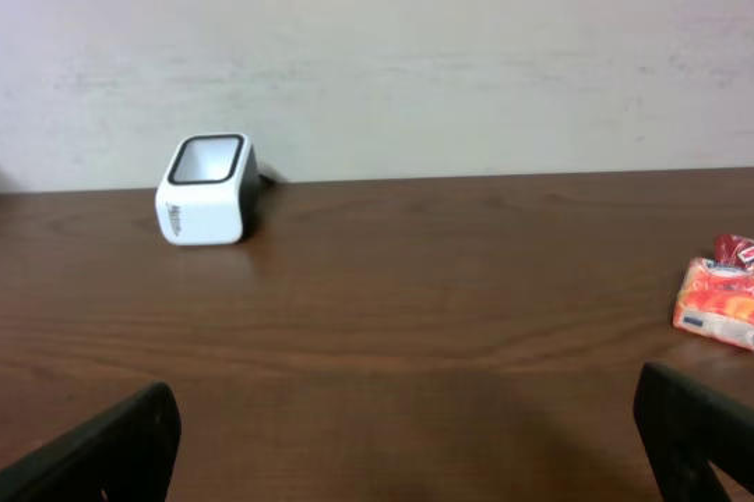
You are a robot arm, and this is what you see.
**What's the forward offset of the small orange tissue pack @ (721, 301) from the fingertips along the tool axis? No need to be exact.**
21 centimeters

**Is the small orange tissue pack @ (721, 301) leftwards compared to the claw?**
no

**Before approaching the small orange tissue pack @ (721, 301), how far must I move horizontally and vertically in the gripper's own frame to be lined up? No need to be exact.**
right: 24 centimeters, down: 10 centimeters

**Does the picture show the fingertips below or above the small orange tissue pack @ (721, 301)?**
below

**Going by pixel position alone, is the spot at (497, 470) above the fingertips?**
no

